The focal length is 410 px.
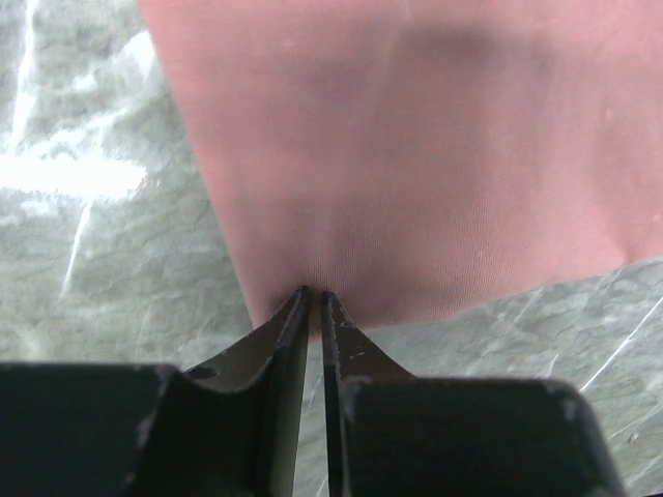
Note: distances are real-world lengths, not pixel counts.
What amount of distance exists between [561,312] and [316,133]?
0.15m

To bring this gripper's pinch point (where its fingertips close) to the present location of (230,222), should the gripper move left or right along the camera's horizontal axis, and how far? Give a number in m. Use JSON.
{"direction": "left", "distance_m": 0.027}

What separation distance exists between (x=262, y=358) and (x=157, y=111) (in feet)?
0.26

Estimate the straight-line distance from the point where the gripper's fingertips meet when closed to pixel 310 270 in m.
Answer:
0.01

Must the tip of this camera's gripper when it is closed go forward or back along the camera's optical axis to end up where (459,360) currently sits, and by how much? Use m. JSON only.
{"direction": "forward", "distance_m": 0.043}

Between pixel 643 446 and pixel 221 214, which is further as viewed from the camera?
pixel 643 446

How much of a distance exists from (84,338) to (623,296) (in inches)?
9.45

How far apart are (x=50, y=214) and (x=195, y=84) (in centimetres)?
5.9

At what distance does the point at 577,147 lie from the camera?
150 millimetres

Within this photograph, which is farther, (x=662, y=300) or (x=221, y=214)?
(x=662, y=300)

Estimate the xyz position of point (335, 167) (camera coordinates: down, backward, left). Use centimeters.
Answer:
(-2.8, -13.6, -0.2)

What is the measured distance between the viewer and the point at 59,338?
13.9 cm

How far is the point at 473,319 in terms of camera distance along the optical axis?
182mm

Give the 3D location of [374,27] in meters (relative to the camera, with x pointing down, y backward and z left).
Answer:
(-0.066, -0.118, -0.013)

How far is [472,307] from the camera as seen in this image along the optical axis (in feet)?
0.58

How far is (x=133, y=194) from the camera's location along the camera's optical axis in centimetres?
12.4

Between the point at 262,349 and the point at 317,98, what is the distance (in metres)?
0.08

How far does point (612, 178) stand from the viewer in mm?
158

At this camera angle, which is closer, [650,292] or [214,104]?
[214,104]

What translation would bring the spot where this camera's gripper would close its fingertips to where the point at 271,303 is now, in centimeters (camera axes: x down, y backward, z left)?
(0.2, -0.3, 1.6)

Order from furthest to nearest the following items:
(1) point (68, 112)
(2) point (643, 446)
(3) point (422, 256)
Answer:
(2) point (643, 446) → (3) point (422, 256) → (1) point (68, 112)

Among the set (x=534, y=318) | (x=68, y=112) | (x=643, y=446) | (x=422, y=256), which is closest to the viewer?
(x=68, y=112)

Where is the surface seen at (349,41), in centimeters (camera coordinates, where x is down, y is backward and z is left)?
(-6.2, -11.9, -0.6)

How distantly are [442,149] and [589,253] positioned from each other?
3.53 inches

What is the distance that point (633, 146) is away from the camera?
0.505ft

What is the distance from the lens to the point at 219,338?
15.4cm

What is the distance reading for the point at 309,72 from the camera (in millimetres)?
121
